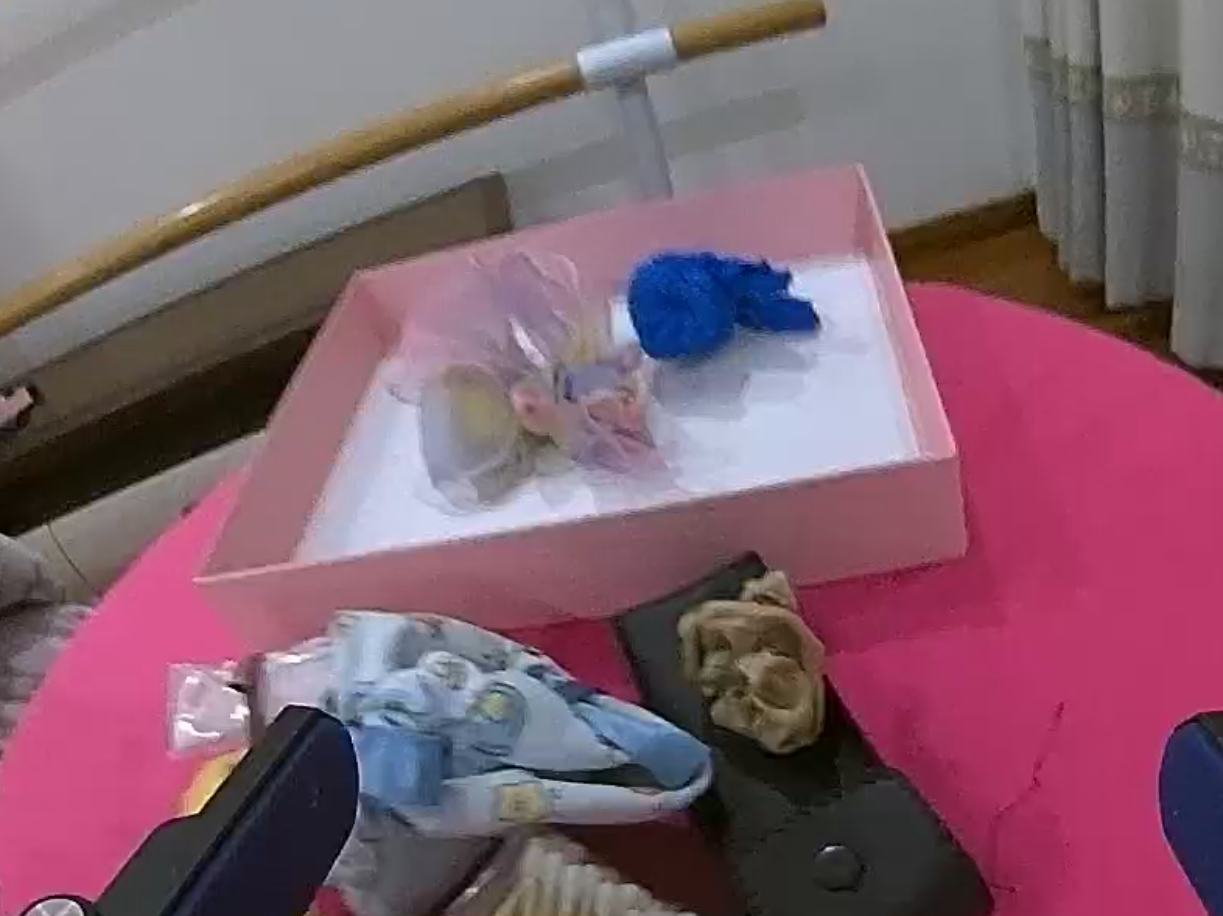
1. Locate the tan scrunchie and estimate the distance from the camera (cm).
(755, 666), 24.4 cm
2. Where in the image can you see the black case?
(844, 845)
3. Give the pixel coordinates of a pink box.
(607, 573)
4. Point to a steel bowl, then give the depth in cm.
I can't answer that: there isn't a steel bowl in the photo.
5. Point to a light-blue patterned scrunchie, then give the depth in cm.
(498, 736), 23.4 cm
